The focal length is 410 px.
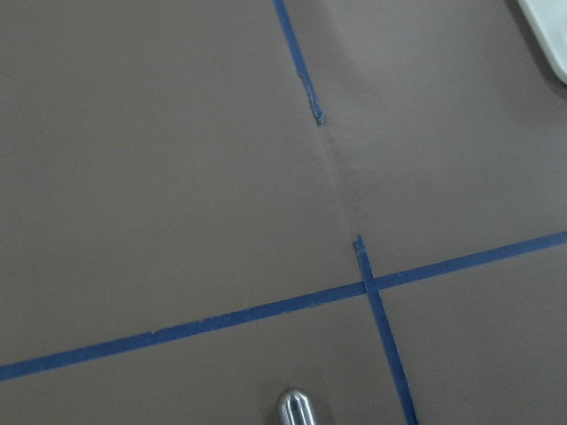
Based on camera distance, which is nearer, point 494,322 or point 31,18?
point 494,322

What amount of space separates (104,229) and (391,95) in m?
0.277

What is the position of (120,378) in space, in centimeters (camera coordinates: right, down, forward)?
(-11.4, 11.4, 28.5)

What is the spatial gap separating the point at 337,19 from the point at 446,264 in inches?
10.10

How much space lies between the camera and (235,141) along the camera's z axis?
0.352m

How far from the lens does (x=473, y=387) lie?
1.024 ft

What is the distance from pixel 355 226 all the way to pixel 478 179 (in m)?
0.126

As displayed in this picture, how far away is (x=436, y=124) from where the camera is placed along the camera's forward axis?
0.383 meters

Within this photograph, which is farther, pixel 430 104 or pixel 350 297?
pixel 430 104

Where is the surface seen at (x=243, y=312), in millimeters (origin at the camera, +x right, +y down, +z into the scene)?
(-31, 74, 309)

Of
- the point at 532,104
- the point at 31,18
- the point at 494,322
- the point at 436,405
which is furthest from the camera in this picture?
the point at 532,104

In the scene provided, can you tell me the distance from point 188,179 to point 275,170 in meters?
0.072

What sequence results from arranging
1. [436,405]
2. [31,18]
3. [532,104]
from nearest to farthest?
1. [436,405]
2. [31,18]
3. [532,104]

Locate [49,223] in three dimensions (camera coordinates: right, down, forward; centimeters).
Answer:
(-17.8, 0.7, 31.2)

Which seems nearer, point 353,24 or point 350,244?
point 350,244

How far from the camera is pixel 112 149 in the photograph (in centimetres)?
33.6

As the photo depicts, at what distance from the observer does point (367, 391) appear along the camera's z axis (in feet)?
0.992

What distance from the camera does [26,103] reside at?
0.340 meters

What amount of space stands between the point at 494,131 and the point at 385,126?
10.7 centimetres

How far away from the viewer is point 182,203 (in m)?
0.330

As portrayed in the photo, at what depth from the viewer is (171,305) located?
30.5 centimetres

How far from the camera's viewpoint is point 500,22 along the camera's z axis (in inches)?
17.00

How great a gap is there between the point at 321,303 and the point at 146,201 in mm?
159
